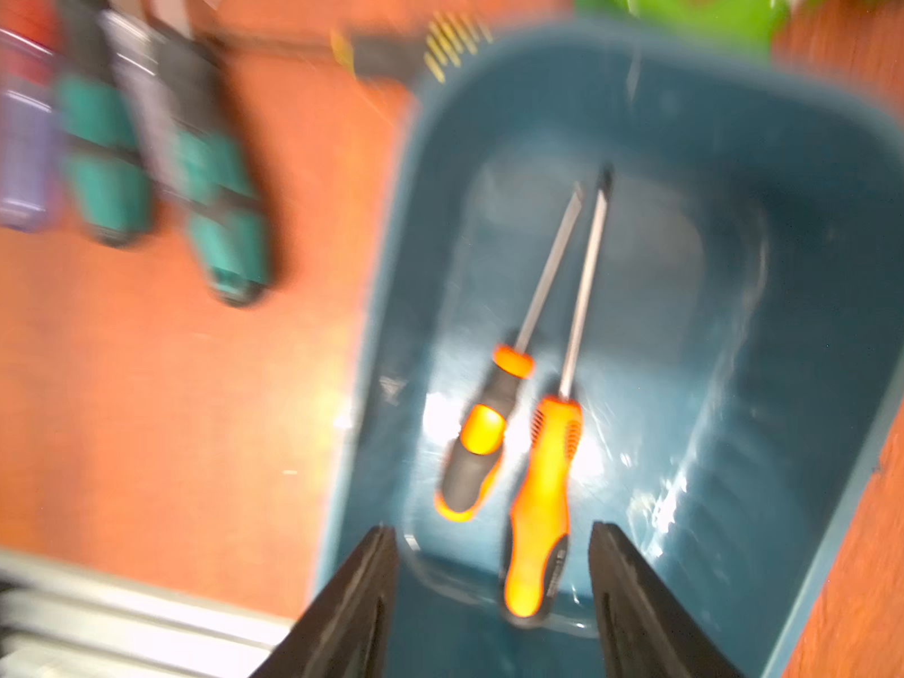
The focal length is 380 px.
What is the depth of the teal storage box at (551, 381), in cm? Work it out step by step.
Real span ≈ 16.5 cm
Opposite edges: (365, 328), (871, 473)
Apparent span = √((871 − 365)² + (473 − 328)²) = 526 px
Distance from the camera = focal length × real span ÷ apparent span = 380 × 16.5 ÷ 526 = 11.9 cm
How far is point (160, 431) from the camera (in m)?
0.21
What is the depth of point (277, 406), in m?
0.20
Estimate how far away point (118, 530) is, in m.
0.22
